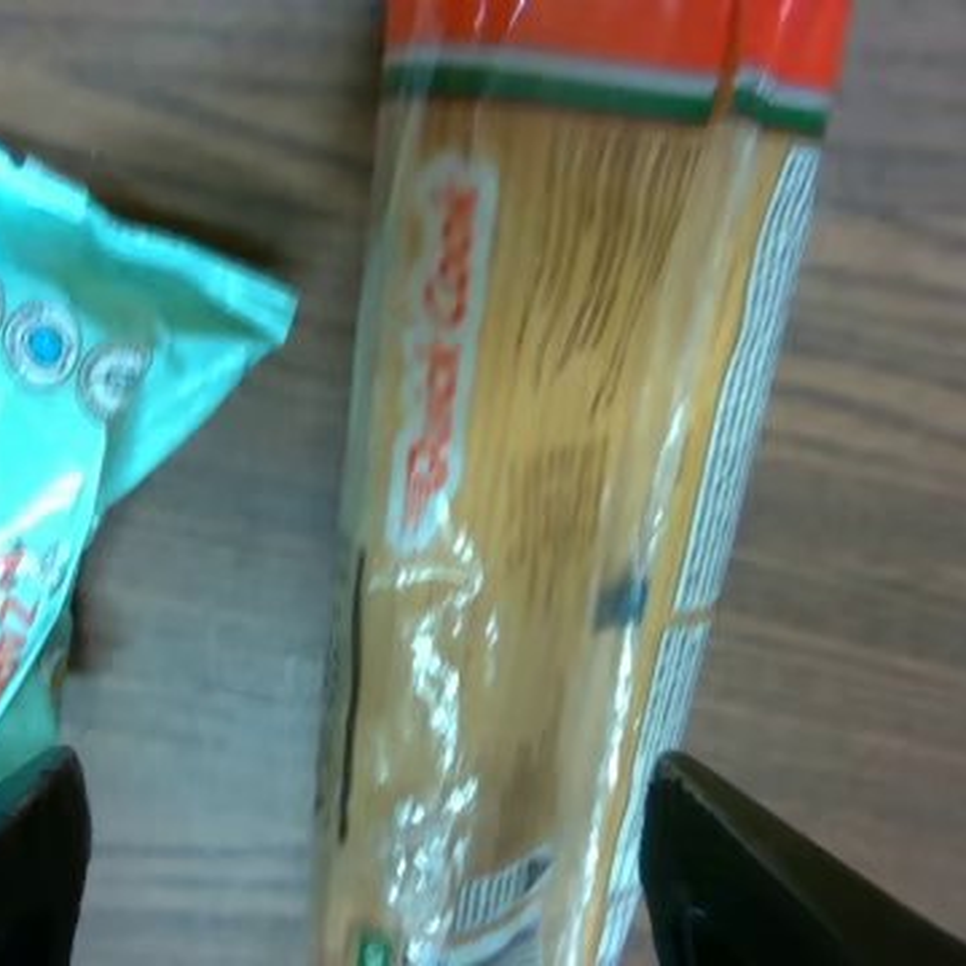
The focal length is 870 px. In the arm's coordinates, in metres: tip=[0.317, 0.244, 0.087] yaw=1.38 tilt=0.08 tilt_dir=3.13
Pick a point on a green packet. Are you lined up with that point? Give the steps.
Green packet: at (57, 334)
Where the gripper would land: (371, 493)
Offset right in the picture ≈ -0.051 m
Offset up in the picture ≈ 0.038 m
Picture right, in the arm's axes = (cos(yaw), sin(yaw)) = (cos(1.38), sin(1.38)) = (0.190, 0.982)
Picture up, in the arm's axes = (-sin(yaw), cos(yaw)) = (-0.982, 0.190)
Move = offset right · picture right + offset up · picture up = -0.051 · (0.190, 0.982) + 0.038 · (-0.982, 0.190) = (-0.047, -0.043) m
New position = tip + move = (0.317, 0.244) + (-0.047, -0.043) = (0.270, 0.201) m
Length of the move = √((-0.047)² + (-0.043)²) = 0.064 m
Lined up (within 0.02 m)? 0.064 ≥ 0.02, so no
